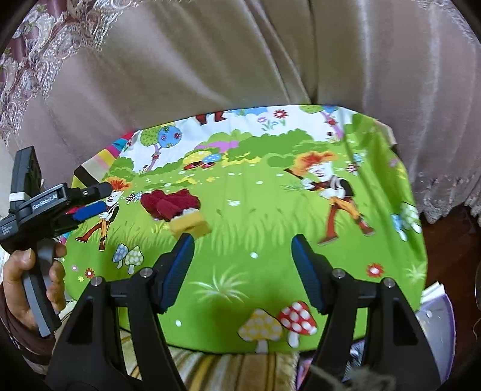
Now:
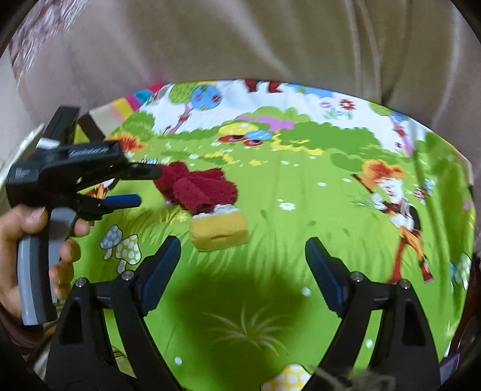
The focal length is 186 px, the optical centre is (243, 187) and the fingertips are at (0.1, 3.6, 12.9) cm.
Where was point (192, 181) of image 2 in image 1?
[167, 200]
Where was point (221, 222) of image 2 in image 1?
[187, 219]
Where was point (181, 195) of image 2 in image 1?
[162, 210]
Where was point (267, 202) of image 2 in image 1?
[220, 204]
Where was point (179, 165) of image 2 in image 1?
[158, 192]
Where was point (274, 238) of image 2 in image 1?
[227, 225]
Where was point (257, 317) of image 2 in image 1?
[224, 278]
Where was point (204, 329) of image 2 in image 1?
[190, 293]
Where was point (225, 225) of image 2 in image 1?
[190, 220]
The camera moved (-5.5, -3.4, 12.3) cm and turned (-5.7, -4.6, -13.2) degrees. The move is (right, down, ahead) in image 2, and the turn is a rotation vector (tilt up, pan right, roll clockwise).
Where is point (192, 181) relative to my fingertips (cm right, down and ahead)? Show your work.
Match in image 1: (167, 200)
Lens distortion: small
Corrected for the turn = (167, 200) rotated by (5.7, 4.6, 13.2) degrees = (185, 166)
Shift in y = 166 − 181 = -15 px
Pixels from centre = 166 − 187 = -21 px
Depth = (focal length × move down − pixels from centre × move ahead) / shift = (186 × (-3.4) − (-21) × 12.3) / (-15) = (-632.4 − (-258.3)) / (-15) = -374.1 / (-15) = 24.9 cm
Right of the camera ≈ -7.0 cm
Down from the camera ≈ -0.8 cm
Offset = (right, down, depth) − fingertips = (-7.0, -0.8, 24.9) − (0.1, 3.6, 12.9) = (-7.1, -4.4, 12.0) cm
Would closing now pinch that exact spot? no
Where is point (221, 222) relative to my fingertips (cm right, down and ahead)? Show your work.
Match in image 1: (187, 219)
Lens distortion: small
Corrected for the turn = (187, 219) rotated by (5.7, 4.6, 13.2) degrees = (200, 188)
Shift in y = 188 − 222 = -34 px
Pixels from centre = 188 − 187 = 1 px
Depth = (focal length × move down − pixels from centre × move ahead) / shift = (186 × (-3.4) − 1 × 12.3) / (-34) = (-632.4 − 12.3) / (-34) = -644.7 / (-34) = 19.0 cm
Right of the camera = (x − centre x) × depth / focal length = (221 − 243) × 19.0 / 186 = -2.2 cm
Down from the camera = (y − centre y) × depth / focal length = (222 − 187) × 19.0 / 186 = 3.6 cm
Offset = (right, down, depth) − fingertips = (-2.2, 3.6, 19.0) − (0.1, 3.6, 12.9) = (-2.3, 0.0, 6.1) cm
Would closing now pinch that exact spot? no
